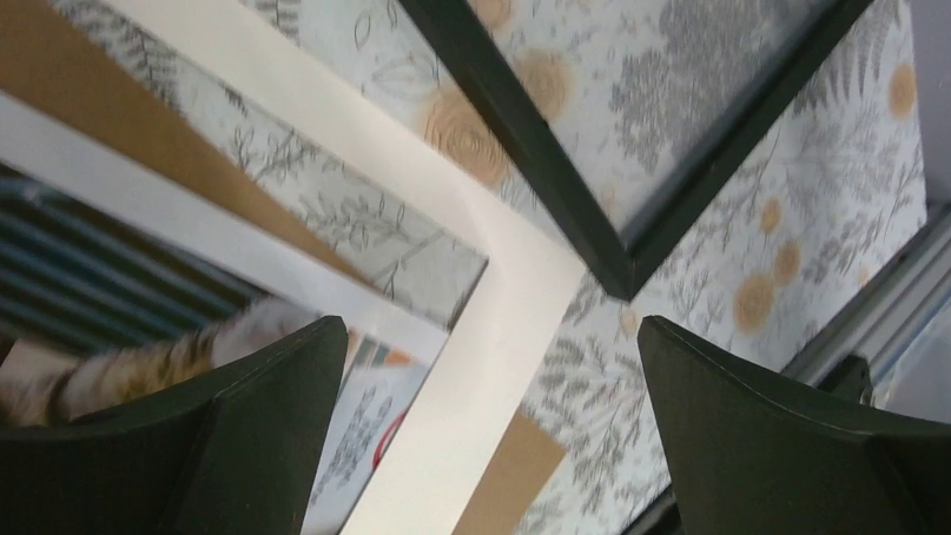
Gripper needs to go left or right to reach the cat? left
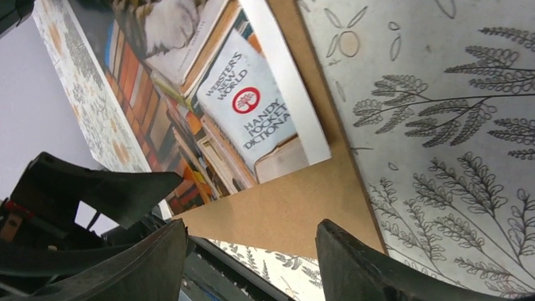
Gripper needs to go left or right to reach the plain brown board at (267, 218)? right
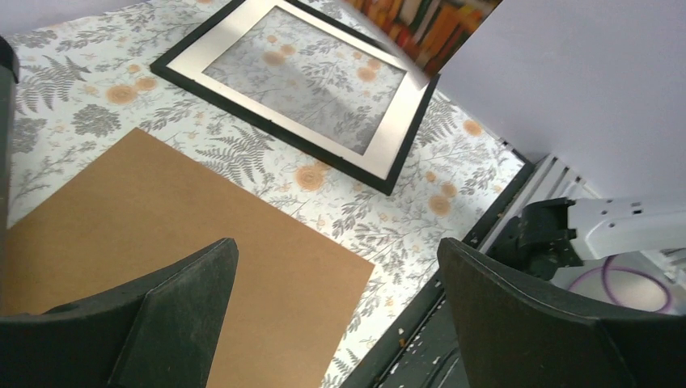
Gripper needs to go left or right to reach the brown board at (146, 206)? left
